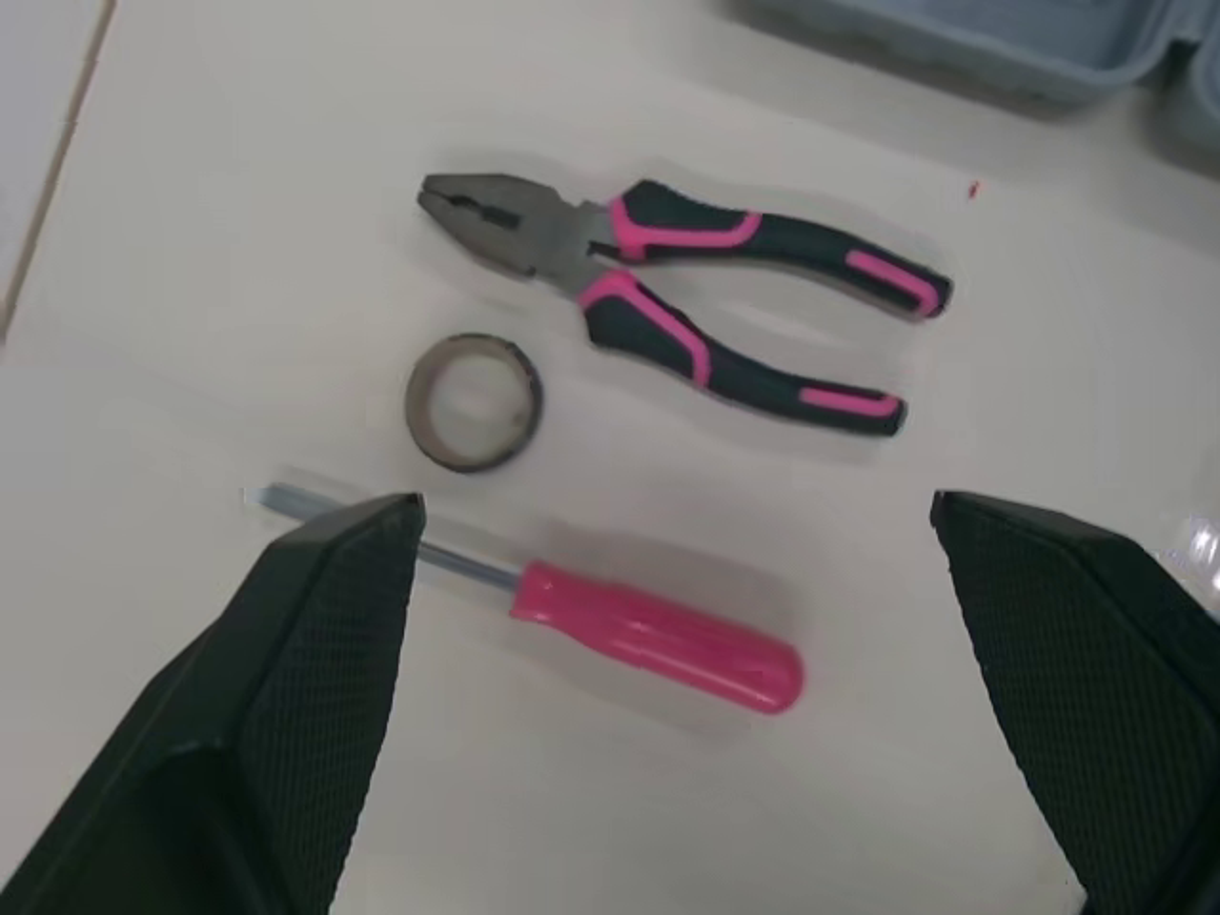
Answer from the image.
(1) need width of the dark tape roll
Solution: Approximately 4.1 cm
